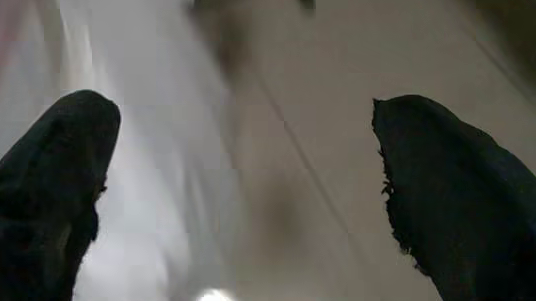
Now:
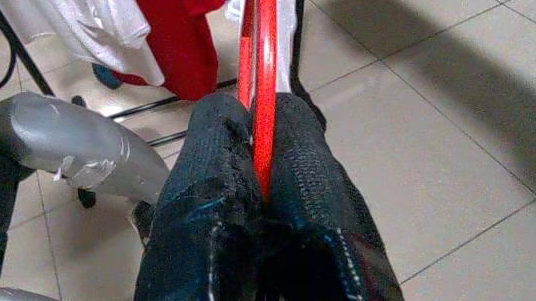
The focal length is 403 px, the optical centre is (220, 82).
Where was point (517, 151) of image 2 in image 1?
[497, 22]
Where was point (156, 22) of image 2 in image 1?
out of view
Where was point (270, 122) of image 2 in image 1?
moved
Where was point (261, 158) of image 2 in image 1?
moved
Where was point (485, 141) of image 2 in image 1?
[469, 9]
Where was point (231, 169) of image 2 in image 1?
on the gripper
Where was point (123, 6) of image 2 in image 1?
out of view
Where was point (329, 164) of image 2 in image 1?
on the gripper
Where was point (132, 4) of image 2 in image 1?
out of view
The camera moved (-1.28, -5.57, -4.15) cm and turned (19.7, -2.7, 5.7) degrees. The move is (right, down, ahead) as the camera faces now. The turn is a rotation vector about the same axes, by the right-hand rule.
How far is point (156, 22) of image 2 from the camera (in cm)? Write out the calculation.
Match in image 1: out of view, so can't triangulate
Depth ≈ 85.6 cm
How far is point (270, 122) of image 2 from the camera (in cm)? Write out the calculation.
Match in image 1: it moved, so can't triangulate
Depth ≈ 7.0 cm
